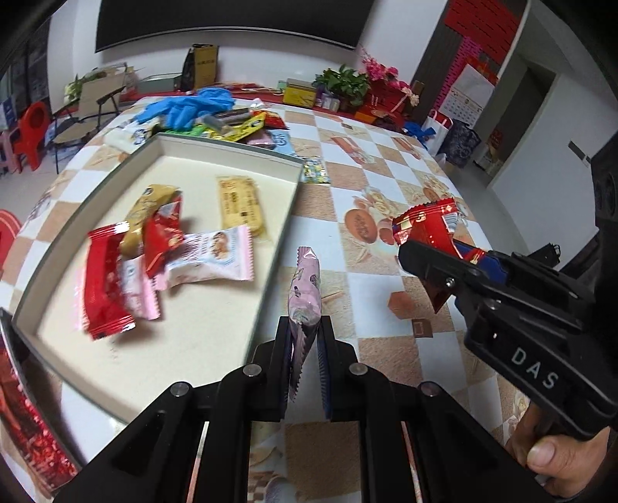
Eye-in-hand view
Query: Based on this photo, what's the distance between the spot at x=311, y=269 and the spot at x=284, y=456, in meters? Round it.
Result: around 0.13 meters
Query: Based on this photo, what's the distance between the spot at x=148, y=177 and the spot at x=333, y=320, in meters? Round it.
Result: around 0.27 meters
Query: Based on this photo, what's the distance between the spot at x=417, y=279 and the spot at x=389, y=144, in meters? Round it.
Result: around 0.35 meters
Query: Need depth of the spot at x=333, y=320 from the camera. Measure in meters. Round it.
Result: around 0.19 meters
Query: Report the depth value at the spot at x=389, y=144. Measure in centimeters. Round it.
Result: around 44 centimeters
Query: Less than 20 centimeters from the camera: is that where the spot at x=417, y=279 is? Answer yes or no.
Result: no
